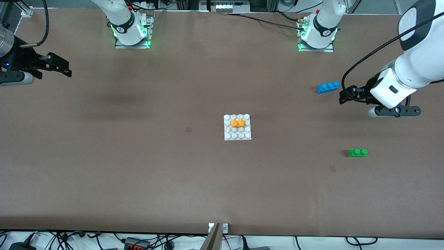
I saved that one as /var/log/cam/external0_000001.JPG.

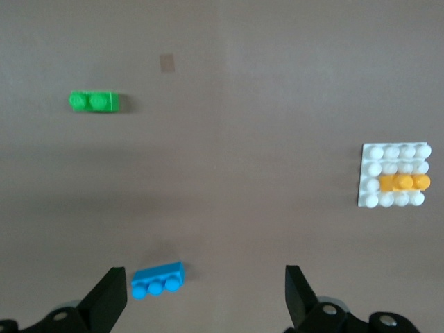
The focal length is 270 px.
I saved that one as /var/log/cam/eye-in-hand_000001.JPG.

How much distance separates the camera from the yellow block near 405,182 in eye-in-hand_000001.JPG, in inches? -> 18.5
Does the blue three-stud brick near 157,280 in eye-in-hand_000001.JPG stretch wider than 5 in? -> No
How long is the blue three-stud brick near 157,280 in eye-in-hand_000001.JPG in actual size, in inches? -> 3.9
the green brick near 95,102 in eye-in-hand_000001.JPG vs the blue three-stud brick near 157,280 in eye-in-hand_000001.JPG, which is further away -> blue three-stud brick
